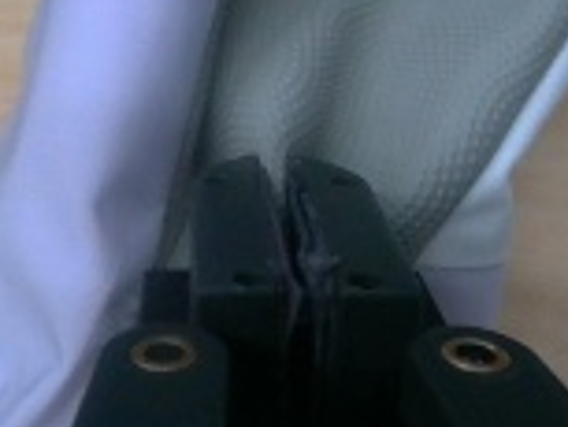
[request] Please verify whether the lens is less than 0.1 meters from the spot at pixel (x=517, y=280). Reply YES or NO.
[reply] NO
[request] Could you estimate how far the spot at pixel (x=317, y=239) is from the camera? Answer in a sentence.
[reply] The camera is 0.089 meters from the spot at pixel (x=317, y=239).
[request] Please report the distance between the lens and the glove seen at (x=391, y=27). Tell me briefly.
[reply] Around 0.154 meters.
